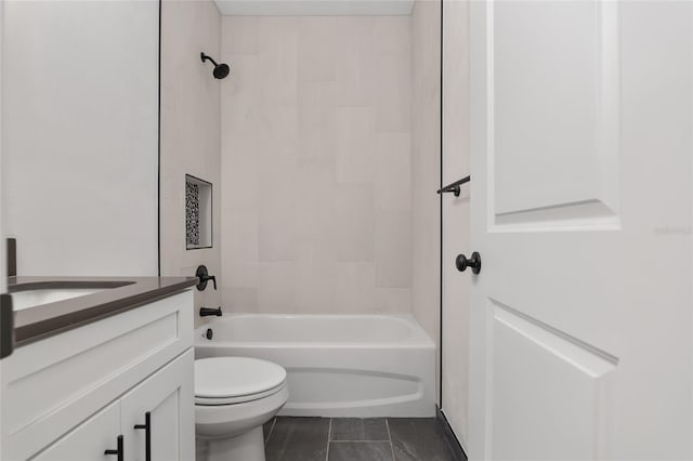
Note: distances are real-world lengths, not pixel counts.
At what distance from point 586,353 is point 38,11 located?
1632 millimetres

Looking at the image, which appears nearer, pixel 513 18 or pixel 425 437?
pixel 513 18

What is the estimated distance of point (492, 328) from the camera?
87 centimetres

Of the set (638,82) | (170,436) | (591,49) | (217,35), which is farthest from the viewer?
(217,35)

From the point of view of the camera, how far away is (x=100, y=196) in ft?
4.75

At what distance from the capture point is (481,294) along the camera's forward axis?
0.93 meters

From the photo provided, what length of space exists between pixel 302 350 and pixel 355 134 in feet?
5.18

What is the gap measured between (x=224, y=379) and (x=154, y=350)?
831mm

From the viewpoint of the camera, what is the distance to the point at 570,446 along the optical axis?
57cm

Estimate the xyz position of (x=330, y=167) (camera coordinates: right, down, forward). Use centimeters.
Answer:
(-12, -47, 287)

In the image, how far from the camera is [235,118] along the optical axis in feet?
9.33

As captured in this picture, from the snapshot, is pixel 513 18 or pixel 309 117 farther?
pixel 309 117

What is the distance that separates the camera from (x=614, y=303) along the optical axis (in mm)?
477

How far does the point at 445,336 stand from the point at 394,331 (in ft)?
2.51

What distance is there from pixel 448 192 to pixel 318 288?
4.53 feet

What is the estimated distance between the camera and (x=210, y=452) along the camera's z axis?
1.52m

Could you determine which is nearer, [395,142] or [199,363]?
[199,363]

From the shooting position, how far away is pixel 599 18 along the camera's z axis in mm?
512

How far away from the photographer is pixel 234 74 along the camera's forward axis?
112 inches

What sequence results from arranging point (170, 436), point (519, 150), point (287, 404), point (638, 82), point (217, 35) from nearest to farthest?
point (638, 82) < point (519, 150) < point (170, 436) < point (287, 404) < point (217, 35)

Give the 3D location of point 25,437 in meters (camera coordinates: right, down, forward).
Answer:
(-0.41, 0.26, 0.49)

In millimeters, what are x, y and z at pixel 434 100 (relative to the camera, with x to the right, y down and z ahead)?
(488, -722, 2150)

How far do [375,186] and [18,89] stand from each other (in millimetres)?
2110
